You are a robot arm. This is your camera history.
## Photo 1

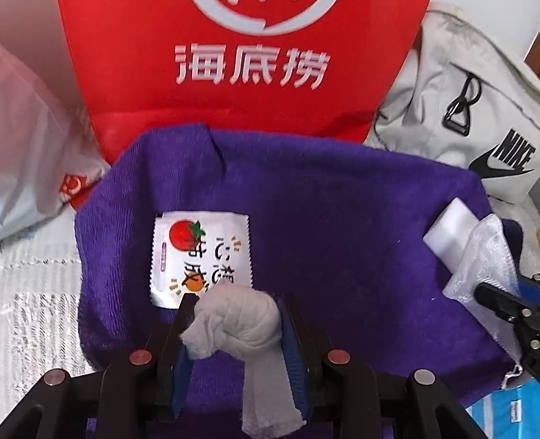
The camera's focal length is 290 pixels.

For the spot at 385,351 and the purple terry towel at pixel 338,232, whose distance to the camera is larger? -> the purple terry towel at pixel 338,232
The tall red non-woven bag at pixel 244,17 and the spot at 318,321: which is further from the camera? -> the spot at 318,321
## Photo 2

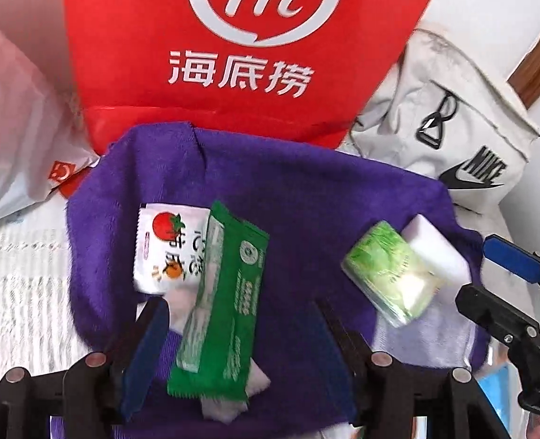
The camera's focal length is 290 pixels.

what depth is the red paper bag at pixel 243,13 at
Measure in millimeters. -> 134 mm
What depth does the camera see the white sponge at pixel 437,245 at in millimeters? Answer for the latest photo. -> 242 mm
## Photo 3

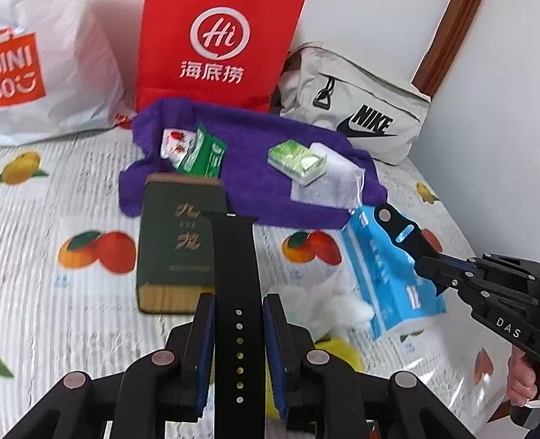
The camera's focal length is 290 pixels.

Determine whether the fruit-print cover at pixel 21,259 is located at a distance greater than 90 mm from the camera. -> yes
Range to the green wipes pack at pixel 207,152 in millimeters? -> 376 mm
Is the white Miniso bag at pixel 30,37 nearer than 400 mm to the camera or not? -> yes
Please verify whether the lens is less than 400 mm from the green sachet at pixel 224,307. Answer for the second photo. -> yes
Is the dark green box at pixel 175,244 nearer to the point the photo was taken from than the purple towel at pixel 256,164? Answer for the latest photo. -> yes
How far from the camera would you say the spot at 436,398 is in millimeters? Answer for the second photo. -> 62 mm
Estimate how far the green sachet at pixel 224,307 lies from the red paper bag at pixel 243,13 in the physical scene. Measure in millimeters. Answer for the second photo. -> 173 mm
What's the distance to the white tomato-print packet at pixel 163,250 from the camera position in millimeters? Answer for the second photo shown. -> 180 mm
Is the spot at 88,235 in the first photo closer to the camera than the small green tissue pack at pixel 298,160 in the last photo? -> yes
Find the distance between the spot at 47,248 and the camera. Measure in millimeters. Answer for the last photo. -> 229 mm
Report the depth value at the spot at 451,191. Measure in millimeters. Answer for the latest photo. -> 686 mm
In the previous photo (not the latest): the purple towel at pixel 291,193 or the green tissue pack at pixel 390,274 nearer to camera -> the green tissue pack
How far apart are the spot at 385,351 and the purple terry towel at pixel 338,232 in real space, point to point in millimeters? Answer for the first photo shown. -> 95 mm
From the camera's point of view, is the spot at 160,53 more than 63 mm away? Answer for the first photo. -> yes
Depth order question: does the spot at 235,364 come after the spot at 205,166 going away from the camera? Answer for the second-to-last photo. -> no
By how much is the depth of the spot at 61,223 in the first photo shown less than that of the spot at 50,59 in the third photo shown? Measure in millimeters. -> 44 mm
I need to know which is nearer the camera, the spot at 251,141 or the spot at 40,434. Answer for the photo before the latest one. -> the spot at 40,434
